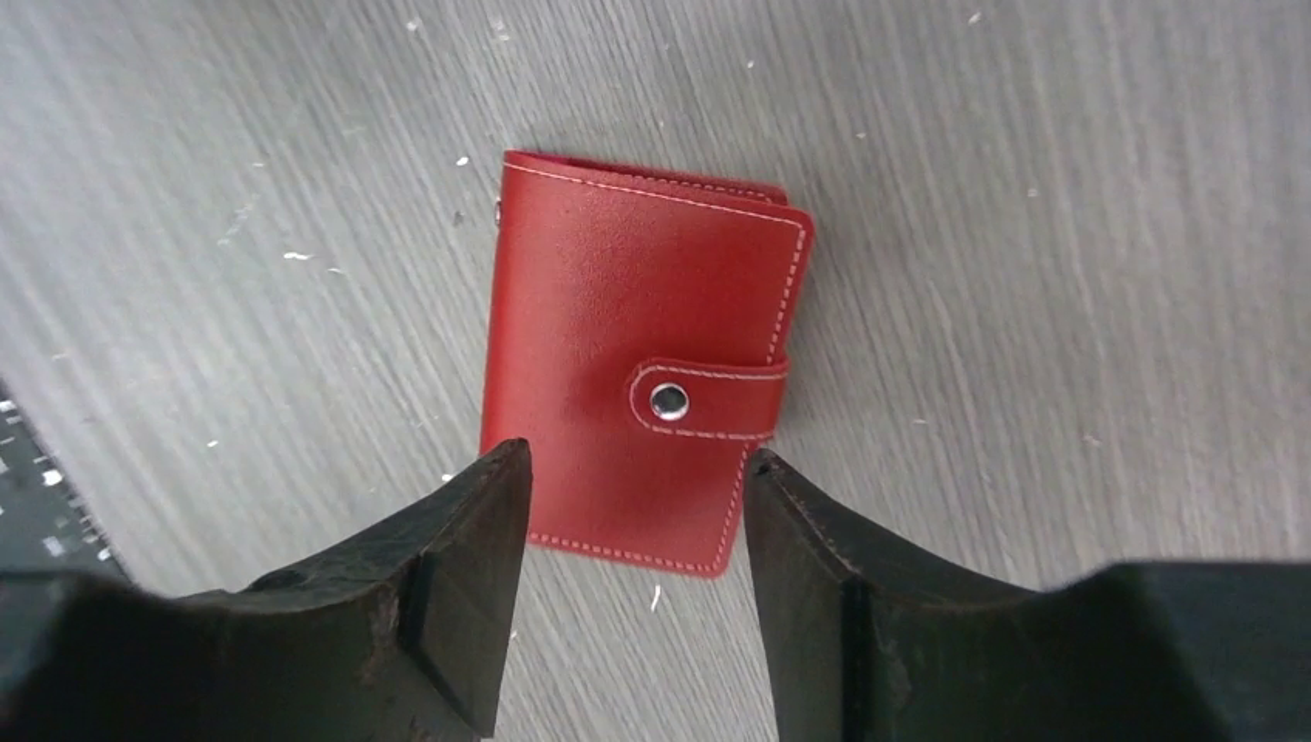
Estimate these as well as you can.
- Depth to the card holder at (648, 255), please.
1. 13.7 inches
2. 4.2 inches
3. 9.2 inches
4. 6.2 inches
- 4. 6.2 inches
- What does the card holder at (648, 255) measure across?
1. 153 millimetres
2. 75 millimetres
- 2. 75 millimetres
